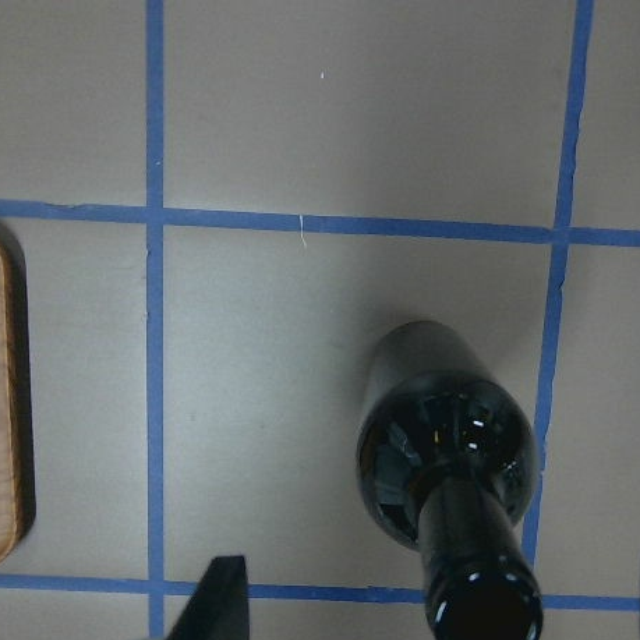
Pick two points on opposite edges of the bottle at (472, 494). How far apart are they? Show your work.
True size ≈ 6.4 cm
Edges: (365, 498), (533, 493)
Apparent size = √((533 − 365)² + (498 − 493)²) = 168 px
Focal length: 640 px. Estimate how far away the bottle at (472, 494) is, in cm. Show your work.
Depth = focal length × true size / apparent size = 640 × 6.4 / 168 = 24.4 cm
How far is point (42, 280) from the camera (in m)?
0.388
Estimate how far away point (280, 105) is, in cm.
37.2
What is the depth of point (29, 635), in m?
0.429
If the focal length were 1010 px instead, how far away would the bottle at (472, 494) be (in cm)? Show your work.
Depth = focal length × true size / apparent size = 1010 × 6.4 / 168 = 38.5 cm
